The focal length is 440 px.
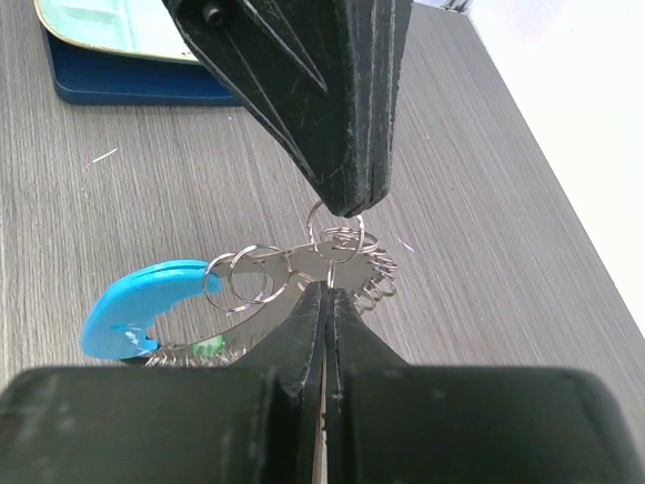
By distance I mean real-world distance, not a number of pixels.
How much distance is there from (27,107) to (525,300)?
52.1cm

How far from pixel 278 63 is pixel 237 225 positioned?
266 millimetres

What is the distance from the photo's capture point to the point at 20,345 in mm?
281

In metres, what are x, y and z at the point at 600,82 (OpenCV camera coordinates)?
(0.395, -0.227, 0.605)

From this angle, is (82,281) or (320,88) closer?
(320,88)

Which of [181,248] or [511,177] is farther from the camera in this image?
[511,177]

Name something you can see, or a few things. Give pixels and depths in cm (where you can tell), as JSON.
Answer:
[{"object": "pale plate", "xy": [100, 7], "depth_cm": 41.9}, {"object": "blue segment", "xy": [144, 302]}, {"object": "blue tray", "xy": [133, 82], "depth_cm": 40.3}]

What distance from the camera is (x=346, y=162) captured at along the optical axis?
12.7 cm

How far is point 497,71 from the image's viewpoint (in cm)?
71.1

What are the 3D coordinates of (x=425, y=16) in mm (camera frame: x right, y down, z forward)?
(166, -364, 695)

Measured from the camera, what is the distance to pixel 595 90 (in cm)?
61.1

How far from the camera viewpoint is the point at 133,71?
0.41 m

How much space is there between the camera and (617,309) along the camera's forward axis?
55.2 centimetres

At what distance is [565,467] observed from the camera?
2.9cm

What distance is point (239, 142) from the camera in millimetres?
427

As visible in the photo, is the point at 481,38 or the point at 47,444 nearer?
the point at 47,444

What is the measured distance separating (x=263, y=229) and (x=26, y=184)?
184 mm

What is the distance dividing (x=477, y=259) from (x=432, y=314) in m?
0.11
